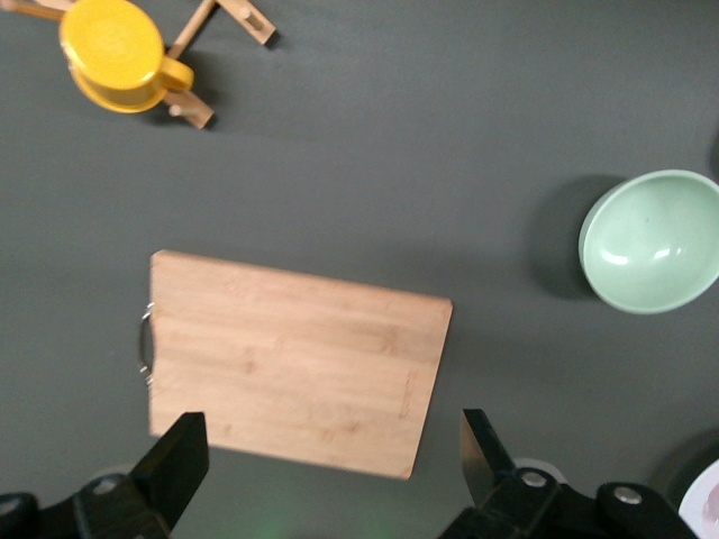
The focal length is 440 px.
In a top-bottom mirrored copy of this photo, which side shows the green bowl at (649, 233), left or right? Right.
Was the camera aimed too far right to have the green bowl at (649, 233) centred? No.
